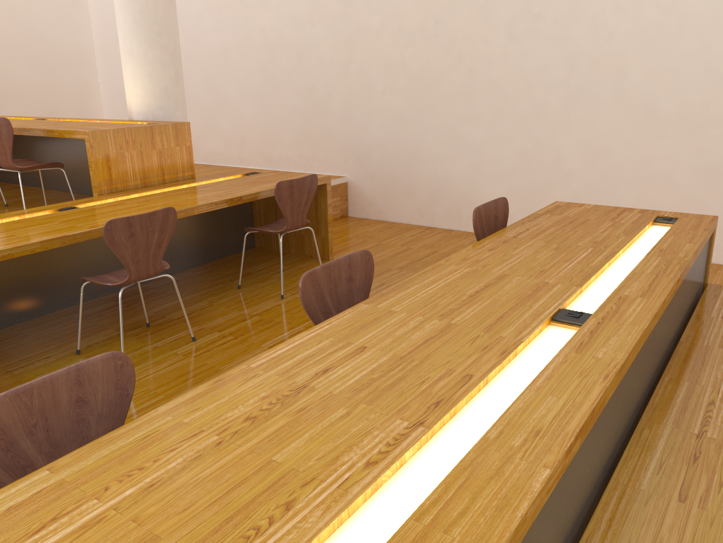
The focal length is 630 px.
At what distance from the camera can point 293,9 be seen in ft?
18.6

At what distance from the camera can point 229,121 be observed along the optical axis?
21.3 ft

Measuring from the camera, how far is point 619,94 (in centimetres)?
431

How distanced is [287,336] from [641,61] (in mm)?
3007

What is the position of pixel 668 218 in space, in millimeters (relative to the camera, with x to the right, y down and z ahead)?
(1422, -247, 2903)

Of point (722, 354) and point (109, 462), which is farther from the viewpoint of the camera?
point (722, 354)

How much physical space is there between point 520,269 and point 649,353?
499 mm

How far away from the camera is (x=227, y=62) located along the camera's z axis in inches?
248

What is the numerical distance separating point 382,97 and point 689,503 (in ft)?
14.6

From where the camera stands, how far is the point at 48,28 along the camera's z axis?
6.96 meters

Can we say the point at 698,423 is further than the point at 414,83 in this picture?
No

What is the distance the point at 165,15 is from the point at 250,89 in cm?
178

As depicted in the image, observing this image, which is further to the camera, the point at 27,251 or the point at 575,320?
the point at 27,251

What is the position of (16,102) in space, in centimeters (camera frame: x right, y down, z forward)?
(-375, -183, 680)

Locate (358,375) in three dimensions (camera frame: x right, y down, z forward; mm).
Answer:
(-7, 238, 1428)

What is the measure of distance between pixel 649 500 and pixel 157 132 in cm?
355

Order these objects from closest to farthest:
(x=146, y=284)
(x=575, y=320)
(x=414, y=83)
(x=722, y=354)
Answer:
(x=575, y=320) < (x=722, y=354) < (x=146, y=284) < (x=414, y=83)

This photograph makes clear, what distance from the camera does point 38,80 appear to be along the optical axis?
22.8 ft

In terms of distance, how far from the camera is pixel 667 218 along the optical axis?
2.89m

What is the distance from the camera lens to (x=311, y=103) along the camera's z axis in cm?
582

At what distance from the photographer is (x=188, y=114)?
268 inches

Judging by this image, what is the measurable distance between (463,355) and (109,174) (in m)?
3.00

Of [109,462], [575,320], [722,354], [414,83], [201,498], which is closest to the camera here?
[201,498]
